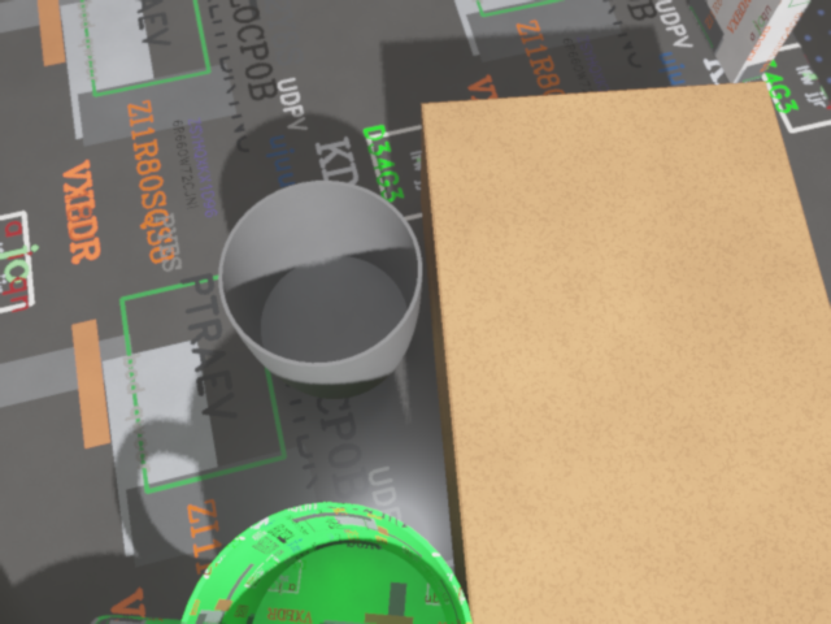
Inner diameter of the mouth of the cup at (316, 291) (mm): 70 mm
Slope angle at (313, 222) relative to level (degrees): 86°
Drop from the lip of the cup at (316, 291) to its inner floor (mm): 54 mm
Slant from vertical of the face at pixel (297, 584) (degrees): 90°
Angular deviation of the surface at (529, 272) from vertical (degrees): 90°
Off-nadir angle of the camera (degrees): 21°
